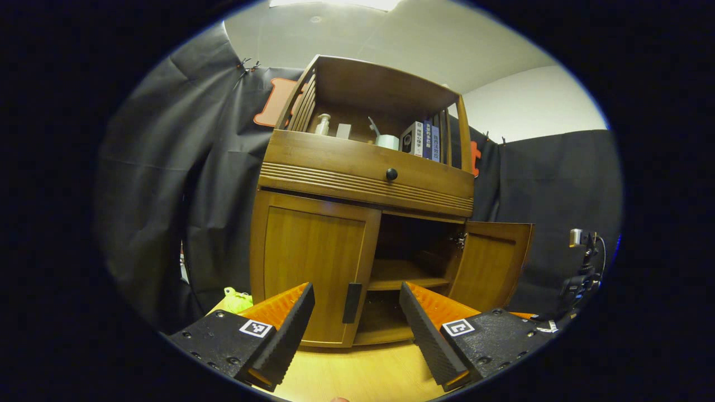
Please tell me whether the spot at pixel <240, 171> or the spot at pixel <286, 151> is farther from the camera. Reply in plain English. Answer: The spot at pixel <240, 171> is further away.
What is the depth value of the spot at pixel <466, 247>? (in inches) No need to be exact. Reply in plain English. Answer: Close to 17 inches.
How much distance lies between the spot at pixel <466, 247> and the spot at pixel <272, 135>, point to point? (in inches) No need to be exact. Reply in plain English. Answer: roughly 23 inches
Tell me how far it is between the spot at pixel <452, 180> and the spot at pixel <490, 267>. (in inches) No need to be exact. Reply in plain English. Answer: It's about 11 inches.
